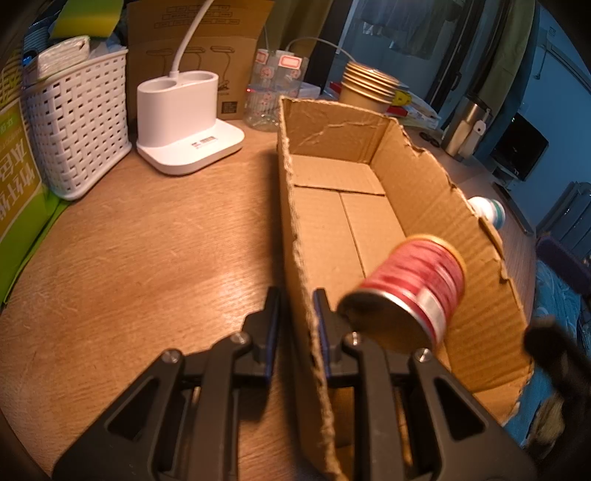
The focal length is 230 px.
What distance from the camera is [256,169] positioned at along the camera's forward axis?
8.11 inches

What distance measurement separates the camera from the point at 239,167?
0.20 metres

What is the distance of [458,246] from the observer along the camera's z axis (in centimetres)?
12.9

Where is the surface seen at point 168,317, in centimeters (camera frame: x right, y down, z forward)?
(-7.0, 4.4, 10.7)

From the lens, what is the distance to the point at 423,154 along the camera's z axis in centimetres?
16.5

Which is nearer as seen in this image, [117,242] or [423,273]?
[423,273]

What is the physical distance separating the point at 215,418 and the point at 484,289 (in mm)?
155

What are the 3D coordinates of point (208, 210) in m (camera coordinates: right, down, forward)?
(-0.065, -0.022, 0.162)

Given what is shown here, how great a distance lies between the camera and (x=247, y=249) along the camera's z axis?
0.15 meters

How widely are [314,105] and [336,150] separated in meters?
0.06

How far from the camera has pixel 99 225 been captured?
0.414 feet

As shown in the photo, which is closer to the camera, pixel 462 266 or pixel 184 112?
pixel 462 266

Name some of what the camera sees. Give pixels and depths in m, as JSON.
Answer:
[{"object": "open cardboard box", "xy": [332, 237], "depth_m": 0.170}]

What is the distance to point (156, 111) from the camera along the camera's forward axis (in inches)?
6.01

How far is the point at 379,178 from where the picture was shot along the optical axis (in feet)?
0.74

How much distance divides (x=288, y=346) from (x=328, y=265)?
0.06m

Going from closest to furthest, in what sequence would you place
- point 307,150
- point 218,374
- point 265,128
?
point 218,374 → point 307,150 → point 265,128
